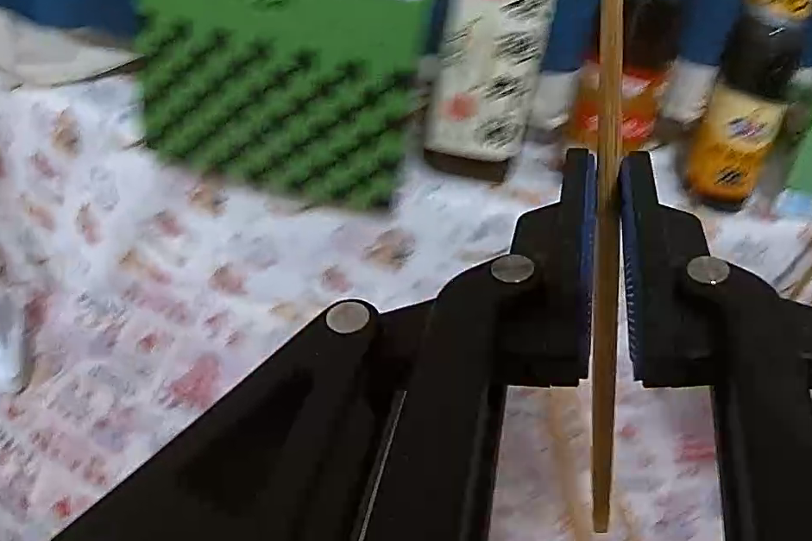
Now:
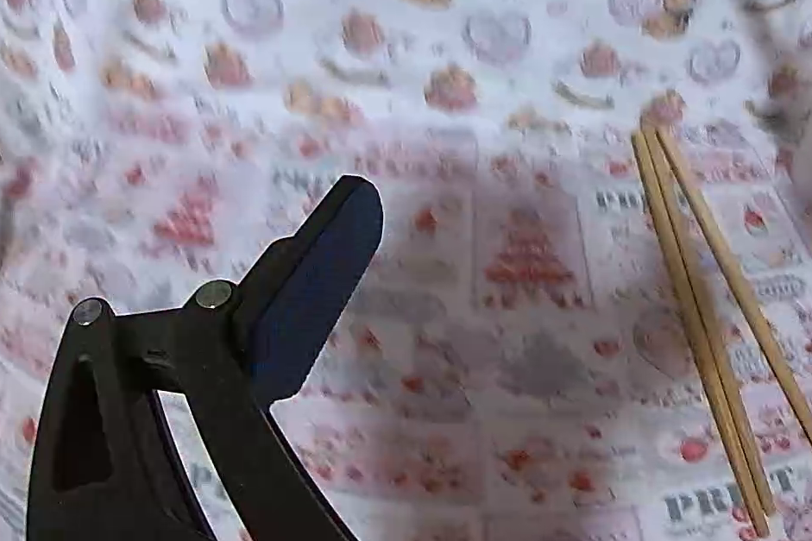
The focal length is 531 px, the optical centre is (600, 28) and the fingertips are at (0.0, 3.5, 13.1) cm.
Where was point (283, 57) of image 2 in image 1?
[275, 285]
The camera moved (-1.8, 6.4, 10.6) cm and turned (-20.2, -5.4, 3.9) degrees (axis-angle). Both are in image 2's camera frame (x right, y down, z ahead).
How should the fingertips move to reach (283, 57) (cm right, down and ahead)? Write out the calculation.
In image 1: (275, 285)
Lens distortion: too large to triangulate
Estimated depth ≈ 24.9 cm
Right of the camera ≈ -17.0 cm
Down from the camera ≈ 1.6 cm
From the fingertips = (right, down, depth) − fingertips = (-17.0, 1.6, 24.9) − (0.0, 3.5, 13.1) = (-17.0, -1.9, 11.8) cm
Between the fingers? no
